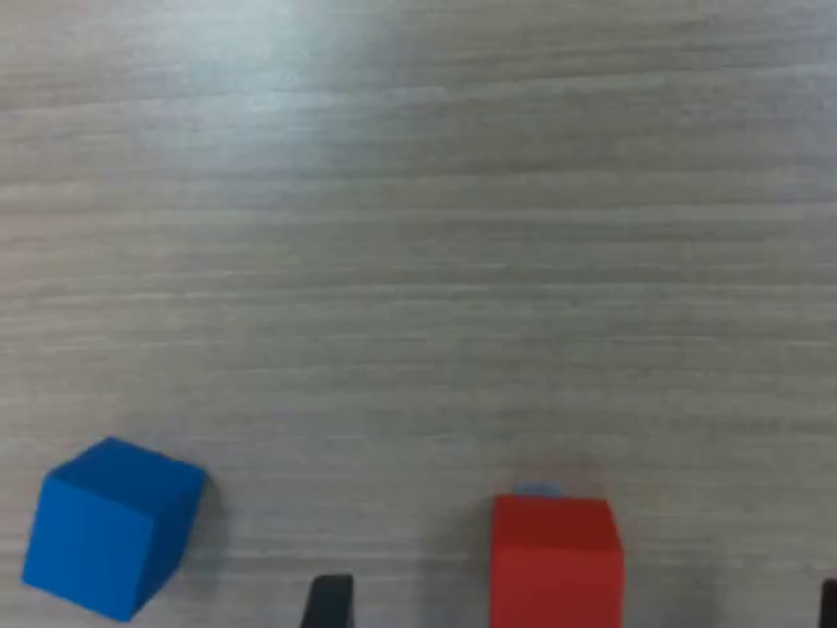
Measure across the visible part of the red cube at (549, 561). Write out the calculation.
Real size ≈ 2.5 cm
Opposite edges: (492, 561), (623, 561)
Size in the image = 623 − 492 = 131 px
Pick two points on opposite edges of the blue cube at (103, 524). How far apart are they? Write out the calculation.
Real size ≈ 3.4 cm
Opposite edges: (39, 502), (183, 553)
Size in the image = √((183 − 39)² + (553 − 502)²) = 153 px
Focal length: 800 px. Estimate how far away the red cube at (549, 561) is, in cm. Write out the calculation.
Distance from the camera = focal length × real size / size in the image = 800 × 2.5 / 131 = 15.3 cm
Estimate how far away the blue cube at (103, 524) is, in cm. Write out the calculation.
Distance from the camera = focal length × real size / size in the image = 800 × 3.4 / 153 = 17.8 cm
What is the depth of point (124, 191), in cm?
17.9
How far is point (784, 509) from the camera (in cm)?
17.3
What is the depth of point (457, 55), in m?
0.166
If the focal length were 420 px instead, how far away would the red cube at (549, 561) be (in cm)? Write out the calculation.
Distance from the camera = focal length × real size / size in the image = 420 × 2.5 / 131 = 8.0 cm
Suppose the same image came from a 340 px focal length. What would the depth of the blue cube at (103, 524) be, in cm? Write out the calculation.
Distance from the camera = focal length × real size / size in the image = 340 × 3.4 / 153 = 7.6 cm
